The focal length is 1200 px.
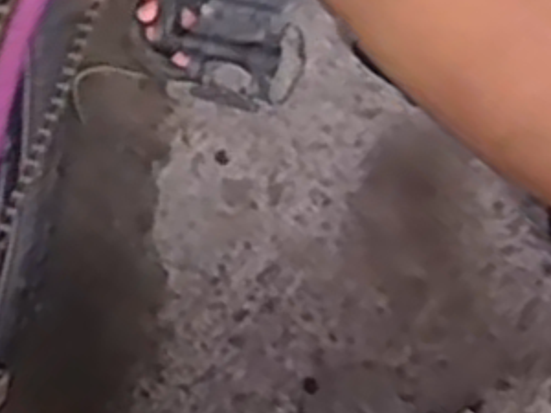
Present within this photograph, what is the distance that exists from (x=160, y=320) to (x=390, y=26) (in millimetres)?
589

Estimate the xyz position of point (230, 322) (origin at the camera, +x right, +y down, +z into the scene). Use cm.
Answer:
(-3.8, 9.7, 100.3)

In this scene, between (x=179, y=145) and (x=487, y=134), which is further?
(x=179, y=145)

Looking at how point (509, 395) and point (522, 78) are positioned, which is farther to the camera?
point (509, 395)

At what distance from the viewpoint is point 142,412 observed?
3.147 feet

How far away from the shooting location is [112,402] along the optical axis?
962 mm

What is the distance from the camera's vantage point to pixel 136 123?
3.523 ft

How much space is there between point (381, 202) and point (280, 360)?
0.176 metres

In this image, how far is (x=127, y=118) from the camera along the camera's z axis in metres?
1.076

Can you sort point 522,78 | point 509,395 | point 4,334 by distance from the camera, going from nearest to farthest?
point 522,78 → point 4,334 → point 509,395

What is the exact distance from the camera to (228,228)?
3.420 ft

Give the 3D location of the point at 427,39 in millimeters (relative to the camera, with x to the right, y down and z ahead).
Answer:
(54, -60, 441)

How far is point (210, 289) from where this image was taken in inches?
39.90

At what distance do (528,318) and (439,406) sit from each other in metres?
0.113

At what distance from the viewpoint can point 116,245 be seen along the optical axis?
3.363 feet

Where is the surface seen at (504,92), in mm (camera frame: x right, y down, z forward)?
(79, -40, 432)

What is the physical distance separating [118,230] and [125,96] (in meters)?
0.131

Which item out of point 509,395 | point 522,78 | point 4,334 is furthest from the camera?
point 509,395

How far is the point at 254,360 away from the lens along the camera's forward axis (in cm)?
98.9

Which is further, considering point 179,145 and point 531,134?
point 179,145

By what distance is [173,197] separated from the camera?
1.051m

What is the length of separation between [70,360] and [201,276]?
0.439 ft

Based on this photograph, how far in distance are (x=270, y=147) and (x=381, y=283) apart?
0.521 ft
